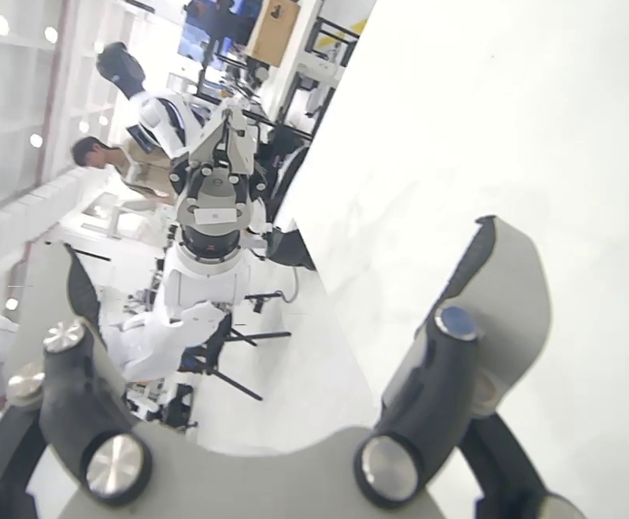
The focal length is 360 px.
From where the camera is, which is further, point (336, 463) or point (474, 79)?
point (474, 79)

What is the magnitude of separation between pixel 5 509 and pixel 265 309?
2.967m

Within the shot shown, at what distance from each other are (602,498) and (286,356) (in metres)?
2.274

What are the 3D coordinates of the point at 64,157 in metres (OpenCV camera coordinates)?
(-3.715, -1.512, 4.701)

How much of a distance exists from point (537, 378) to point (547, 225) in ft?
0.265

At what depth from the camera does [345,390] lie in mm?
1659

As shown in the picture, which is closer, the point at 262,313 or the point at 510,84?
the point at 510,84

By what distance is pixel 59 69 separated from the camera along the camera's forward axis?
4.081 m

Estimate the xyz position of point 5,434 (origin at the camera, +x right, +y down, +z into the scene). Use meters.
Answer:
(-0.066, 0.037, 0.074)

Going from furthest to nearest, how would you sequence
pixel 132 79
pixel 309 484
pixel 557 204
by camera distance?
pixel 132 79
pixel 557 204
pixel 309 484

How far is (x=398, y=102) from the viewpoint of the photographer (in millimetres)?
391

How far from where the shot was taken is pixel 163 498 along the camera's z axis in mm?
57

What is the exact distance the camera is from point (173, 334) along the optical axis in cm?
45.7

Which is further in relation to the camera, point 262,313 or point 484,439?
point 262,313

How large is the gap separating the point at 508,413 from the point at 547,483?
3.0 cm

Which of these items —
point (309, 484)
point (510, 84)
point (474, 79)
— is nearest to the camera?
point (309, 484)

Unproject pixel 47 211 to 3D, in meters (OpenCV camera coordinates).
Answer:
(-3.665, -0.668, 4.417)

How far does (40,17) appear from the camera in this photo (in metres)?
3.706

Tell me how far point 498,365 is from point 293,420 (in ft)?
6.995

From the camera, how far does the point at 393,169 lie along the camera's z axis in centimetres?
37.2

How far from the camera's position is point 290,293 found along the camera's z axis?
2.541m

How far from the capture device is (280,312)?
265.8 cm
